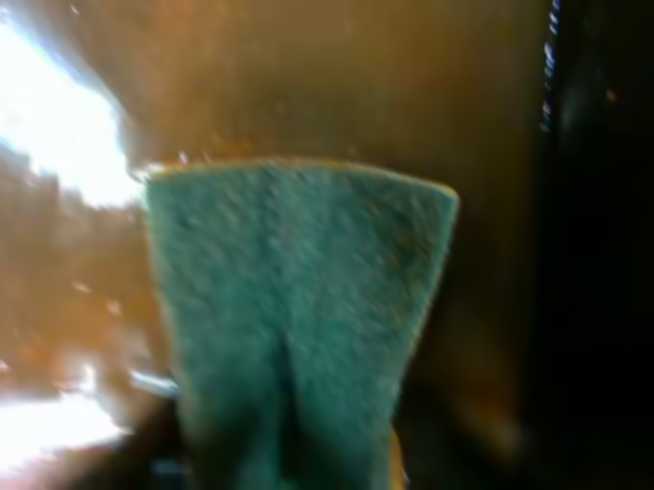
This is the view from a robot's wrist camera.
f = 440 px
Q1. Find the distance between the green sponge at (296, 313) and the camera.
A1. 8.3 centimeters

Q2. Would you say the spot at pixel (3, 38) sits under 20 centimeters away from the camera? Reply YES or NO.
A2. YES

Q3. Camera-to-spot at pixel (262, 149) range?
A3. 9.3 centimeters

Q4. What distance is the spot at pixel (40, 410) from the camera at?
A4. 9.9 centimeters

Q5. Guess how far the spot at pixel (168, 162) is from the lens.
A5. 9.1 centimeters

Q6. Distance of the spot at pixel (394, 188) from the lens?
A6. 8.0 centimeters

